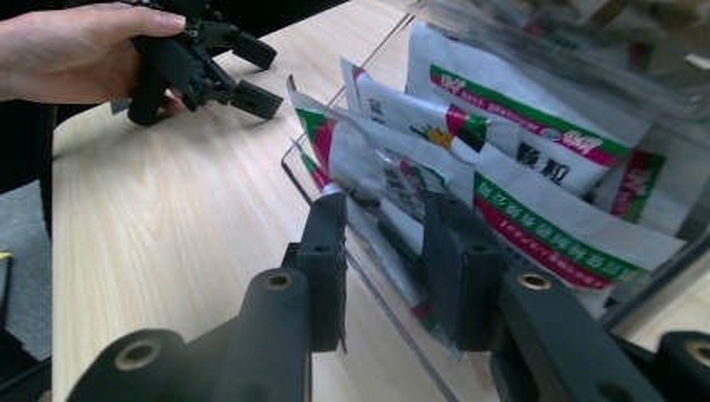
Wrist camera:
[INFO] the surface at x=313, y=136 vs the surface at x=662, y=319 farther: The surface at x=662, y=319
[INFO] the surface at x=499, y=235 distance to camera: 11.3 cm
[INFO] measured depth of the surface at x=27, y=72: 26.0 cm
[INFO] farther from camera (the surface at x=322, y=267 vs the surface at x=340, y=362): The surface at x=340, y=362
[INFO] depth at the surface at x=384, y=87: 12.8 cm
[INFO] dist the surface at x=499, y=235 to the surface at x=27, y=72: 33.2 cm
